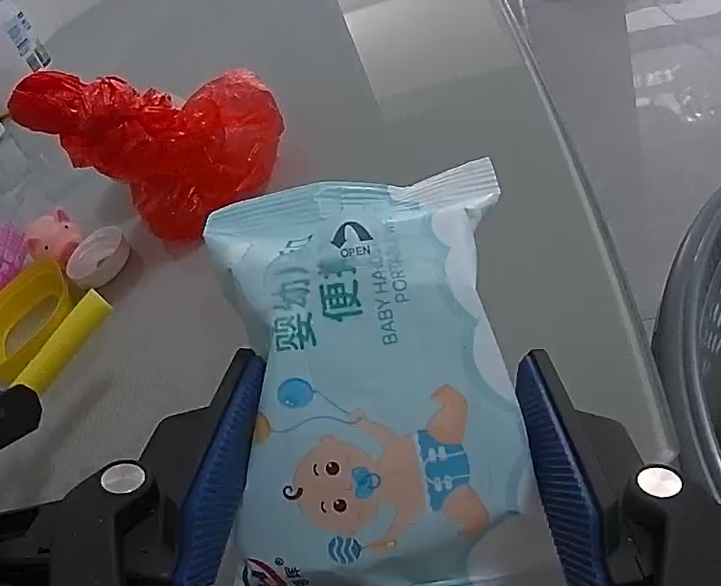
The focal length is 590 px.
Question: Estimate the camera's range to the point at x=697, y=539. Write numbers in words.
Answer: six centimetres

Question: is the point at x=414, y=28 closer than 30 centimetres to the camera
(Y/N)
Answer: N

Question: ok so the point at x=639, y=242 and the point at x=365, y=154, which one is further away from the camera in this shot
Answer: the point at x=639, y=242

Question: Need depth of the point at x=330, y=531 from the camera. Write numbers in words.
Answer: ten centimetres

Question: Find the distance between the point at x=330, y=531 and the point at x=20, y=490. Write numbers in words.
Answer: twenty centimetres

Question: Determine the additional camera distance of the point at x=20, y=490 over the point at x=456, y=222. Write numbers in words.
Answer: ten centimetres

Question: If you stretched a string from the point at x=365, y=154 straight to the point at x=456, y=222, how long would it be? Write numbers in words.
Answer: eighteen centimetres

